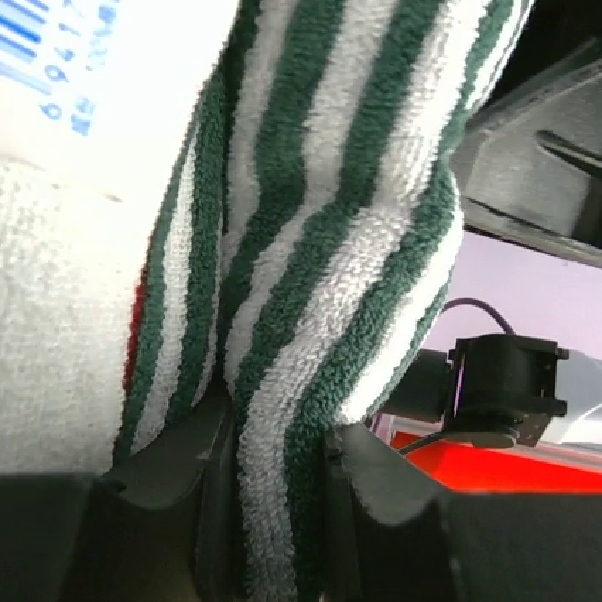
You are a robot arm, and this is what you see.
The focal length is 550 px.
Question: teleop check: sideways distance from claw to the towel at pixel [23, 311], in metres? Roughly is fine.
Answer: 0.04 metres to the left.

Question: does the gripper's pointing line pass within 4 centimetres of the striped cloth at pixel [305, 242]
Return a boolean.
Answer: False

